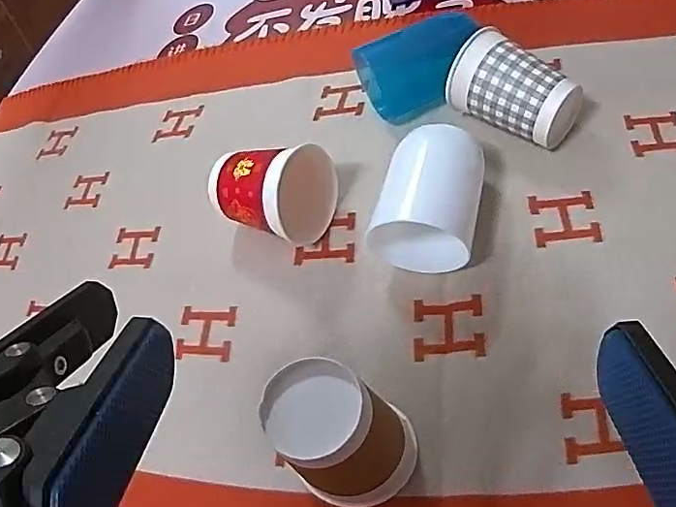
<question>Turn this picture upside down. Is the checked cup at (513, 87) then on the right or left of the brown paper cup at (346, 433)?</question>
<answer>left</answer>
<question>If the checked cup at (513, 87) were shoved to the right across the picture, would it head toward the edge or the middle?</question>
<answer>the edge</answer>
<question>If a robot cleared objects in order of distance from the camera, nearest first, would the brown paper cup at (346, 433) be cleared before the checked cup at (513, 87)?</question>
<answer>yes</answer>
<question>Which is nearer to bumping into the bottom border of the picture: the blue cup at (404, 71) or the red cup at (275, 189)?</question>
<answer>the red cup</answer>
<question>If a depth image from this camera shows near things brighter, would the white cup at (424, 200) appear brighter than the brown paper cup at (346, 433)?</question>
<answer>no</answer>
<question>Suppose this photo were printed on window glass so it reads correctly from indoors. Seen from outdoors, is the red cup at (275, 189) to the right or left of the blue cup at (404, 71)?</question>
<answer>right</answer>
